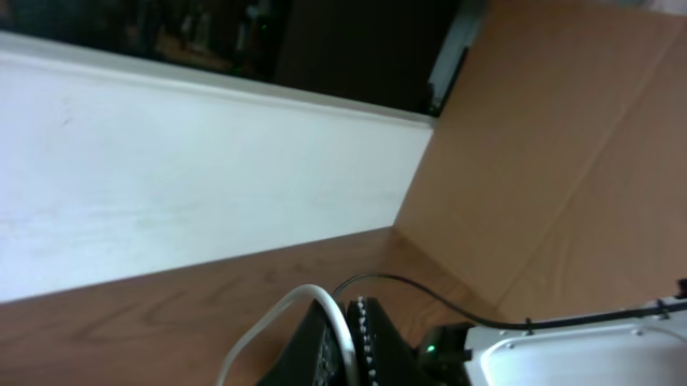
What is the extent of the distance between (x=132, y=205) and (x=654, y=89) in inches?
40.30

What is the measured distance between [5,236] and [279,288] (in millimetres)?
446

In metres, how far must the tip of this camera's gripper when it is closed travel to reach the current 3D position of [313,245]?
0.854

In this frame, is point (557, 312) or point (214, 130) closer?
point (214, 130)

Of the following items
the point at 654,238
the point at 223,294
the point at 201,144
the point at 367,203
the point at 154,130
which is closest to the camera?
the point at 154,130

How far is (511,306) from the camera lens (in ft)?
3.098

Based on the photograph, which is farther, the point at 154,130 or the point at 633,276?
the point at 633,276

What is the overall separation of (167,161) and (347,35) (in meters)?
0.506

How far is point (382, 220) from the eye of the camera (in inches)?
45.25

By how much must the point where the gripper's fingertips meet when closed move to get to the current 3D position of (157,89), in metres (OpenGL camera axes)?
(-0.274, 0.185, -0.408)

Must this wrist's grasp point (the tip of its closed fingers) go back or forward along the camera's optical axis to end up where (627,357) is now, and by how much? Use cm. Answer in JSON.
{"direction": "forward", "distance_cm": 17.1}

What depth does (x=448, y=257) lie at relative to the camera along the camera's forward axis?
1.067 m

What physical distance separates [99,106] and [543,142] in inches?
35.99

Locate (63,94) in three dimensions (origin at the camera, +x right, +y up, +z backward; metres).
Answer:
(-0.356, 0.124, -0.435)

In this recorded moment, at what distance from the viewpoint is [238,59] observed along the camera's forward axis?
0.704 meters

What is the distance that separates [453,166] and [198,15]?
75.3cm

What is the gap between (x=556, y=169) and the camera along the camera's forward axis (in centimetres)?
84.6

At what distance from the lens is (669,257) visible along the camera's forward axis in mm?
717

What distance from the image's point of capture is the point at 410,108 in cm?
106.6

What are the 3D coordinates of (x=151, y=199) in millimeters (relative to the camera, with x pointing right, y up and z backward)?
(-326, -11, -582)

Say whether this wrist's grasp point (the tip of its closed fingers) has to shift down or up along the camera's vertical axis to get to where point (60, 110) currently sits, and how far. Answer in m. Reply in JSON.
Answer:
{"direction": "up", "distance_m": 0.139}

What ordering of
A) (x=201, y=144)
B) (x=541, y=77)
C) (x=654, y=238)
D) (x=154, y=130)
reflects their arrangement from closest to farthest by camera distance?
(x=154, y=130) < (x=201, y=144) < (x=654, y=238) < (x=541, y=77)

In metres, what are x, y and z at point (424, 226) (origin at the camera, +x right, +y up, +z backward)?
(0.250, -0.107, -1.118)

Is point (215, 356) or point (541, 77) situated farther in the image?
point (541, 77)

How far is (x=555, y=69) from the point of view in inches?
32.76

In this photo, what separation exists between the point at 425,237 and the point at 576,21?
68.5 cm

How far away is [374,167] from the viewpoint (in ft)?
3.170
